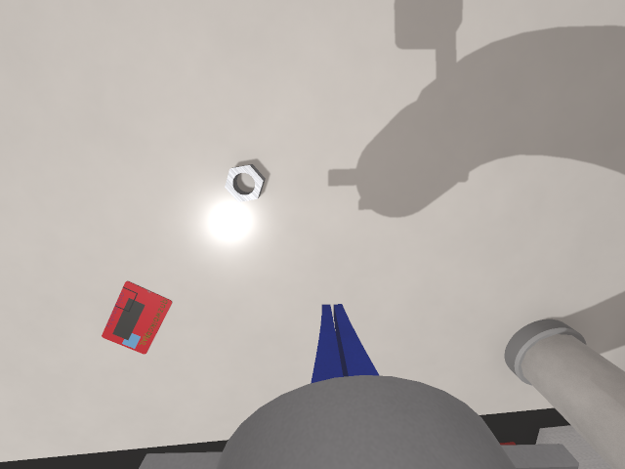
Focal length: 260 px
measured depth of the nut located at x=235, y=188: 0.254 metres
the card located at x=136, y=318 camera distance: 0.305 metres
point x=62, y=46 ↔ point x=46, y=76 distance: 0.031 metres
viewer distance to point x=231, y=0: 0.218 metres
point x=555, y=119 distance from lens: 0.258 metres
